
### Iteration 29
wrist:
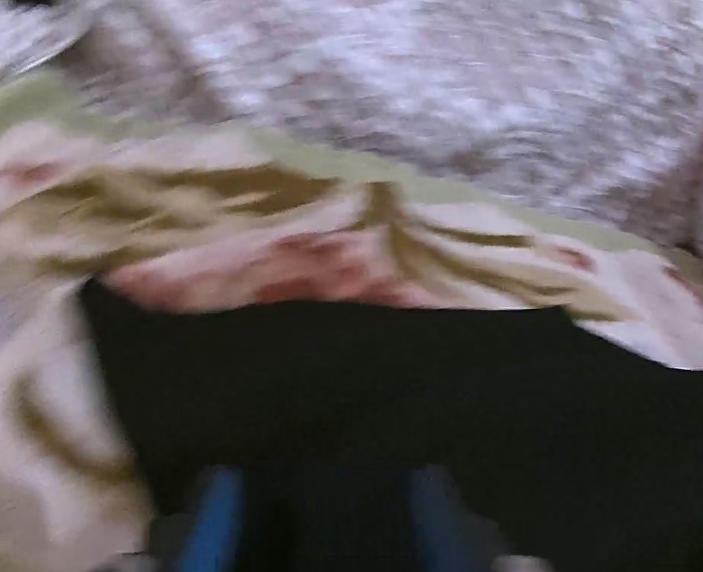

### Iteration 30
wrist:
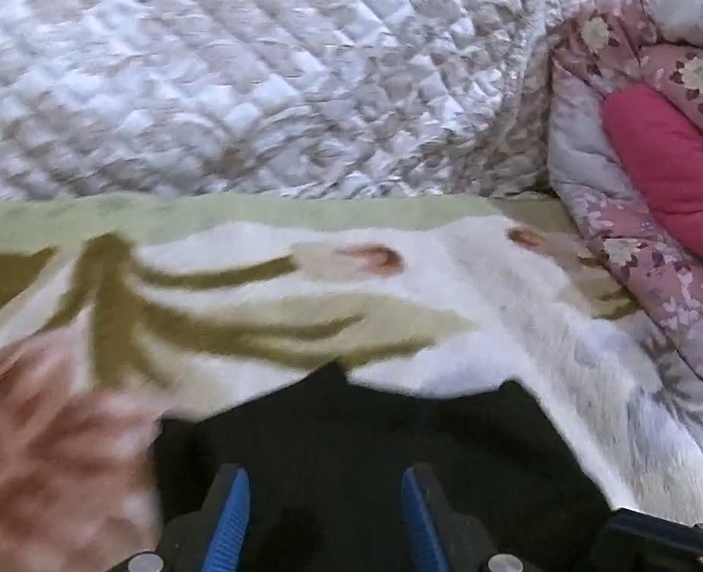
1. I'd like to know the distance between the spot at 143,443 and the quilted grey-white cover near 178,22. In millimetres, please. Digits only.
346
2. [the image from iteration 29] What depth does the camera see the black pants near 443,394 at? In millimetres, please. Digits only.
228
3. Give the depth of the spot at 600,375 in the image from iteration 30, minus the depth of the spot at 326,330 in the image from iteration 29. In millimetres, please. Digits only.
44
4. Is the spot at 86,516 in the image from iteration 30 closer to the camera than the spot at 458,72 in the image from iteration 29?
Yep
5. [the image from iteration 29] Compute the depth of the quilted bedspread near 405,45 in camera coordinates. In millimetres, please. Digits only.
457
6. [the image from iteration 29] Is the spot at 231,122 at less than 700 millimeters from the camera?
Yep
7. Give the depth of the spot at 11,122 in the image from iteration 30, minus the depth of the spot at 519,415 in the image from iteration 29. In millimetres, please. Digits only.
75
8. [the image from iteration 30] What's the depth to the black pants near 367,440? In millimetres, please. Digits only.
197
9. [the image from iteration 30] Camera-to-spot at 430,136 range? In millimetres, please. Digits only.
475
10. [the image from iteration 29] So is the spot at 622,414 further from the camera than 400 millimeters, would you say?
Nope
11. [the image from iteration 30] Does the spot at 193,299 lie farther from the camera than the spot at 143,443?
Yep
